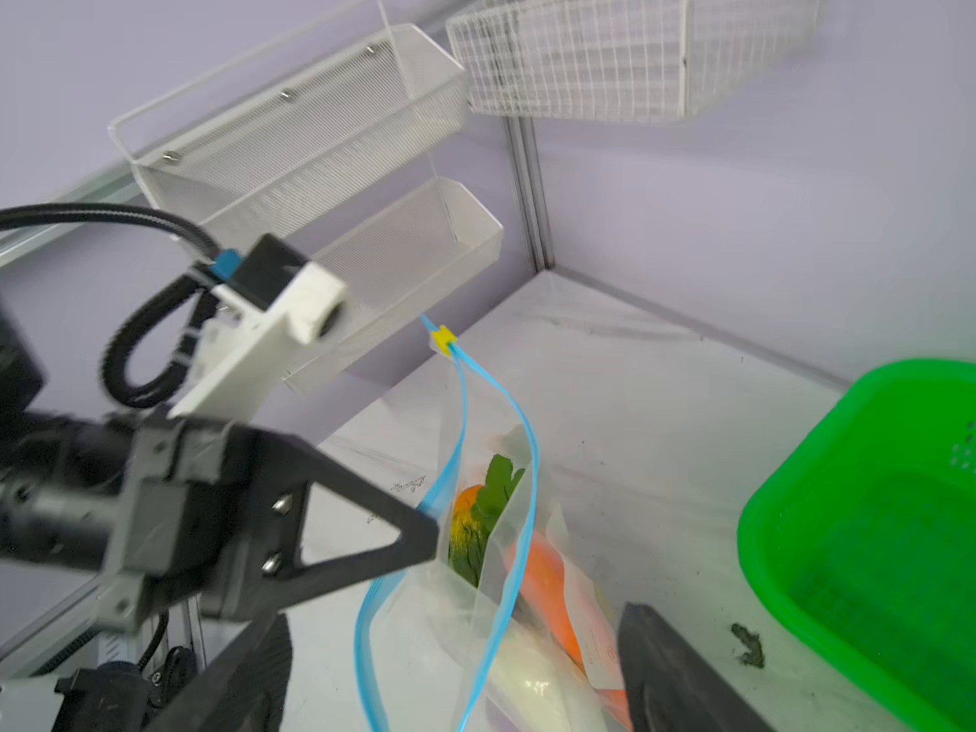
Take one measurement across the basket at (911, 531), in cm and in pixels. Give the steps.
True size: about 25.6 cm
Edge pixels: (911, 361), (911, 725)
Apparent size = 725 - 361 = 364 px
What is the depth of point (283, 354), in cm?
20.0
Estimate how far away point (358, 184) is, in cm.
47.1
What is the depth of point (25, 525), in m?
0.161
